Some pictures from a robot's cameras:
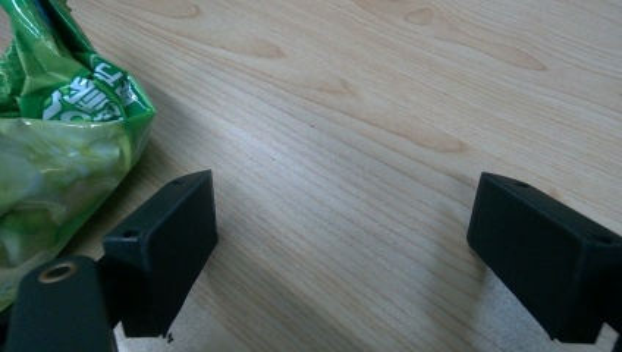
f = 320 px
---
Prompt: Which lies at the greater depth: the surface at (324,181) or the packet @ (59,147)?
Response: The surface at (324,181) is the farther one.

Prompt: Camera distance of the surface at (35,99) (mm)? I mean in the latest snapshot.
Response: Roughly 85 mm.

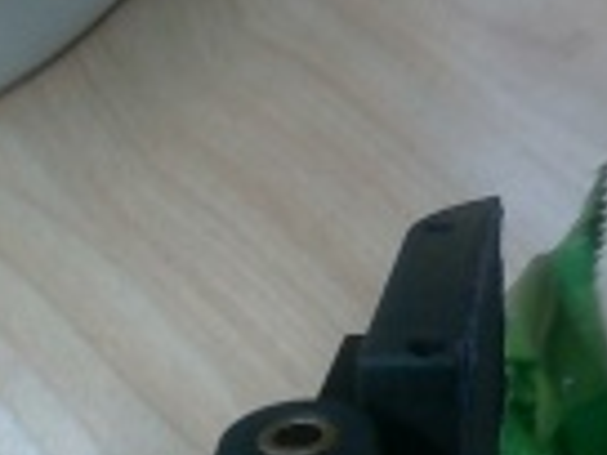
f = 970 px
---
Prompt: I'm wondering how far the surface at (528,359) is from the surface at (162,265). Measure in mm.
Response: Just about 83 mm.

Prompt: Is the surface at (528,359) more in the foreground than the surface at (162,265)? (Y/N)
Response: Y.

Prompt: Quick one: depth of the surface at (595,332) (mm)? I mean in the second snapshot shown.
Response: Approximately 122 mm.

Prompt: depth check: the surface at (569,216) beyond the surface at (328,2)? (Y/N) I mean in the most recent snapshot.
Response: N.

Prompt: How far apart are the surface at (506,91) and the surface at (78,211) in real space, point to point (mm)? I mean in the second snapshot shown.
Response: That's roughly 84 mm.

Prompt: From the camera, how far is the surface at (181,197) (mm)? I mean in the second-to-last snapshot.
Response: Approximately 72 mm.

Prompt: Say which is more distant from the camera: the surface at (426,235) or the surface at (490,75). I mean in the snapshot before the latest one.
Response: The more distant is the surface at (490,75).

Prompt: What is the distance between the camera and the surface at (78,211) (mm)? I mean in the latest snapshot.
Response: 195 mm from the camera.

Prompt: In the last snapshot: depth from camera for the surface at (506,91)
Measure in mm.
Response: 187 mm or so.

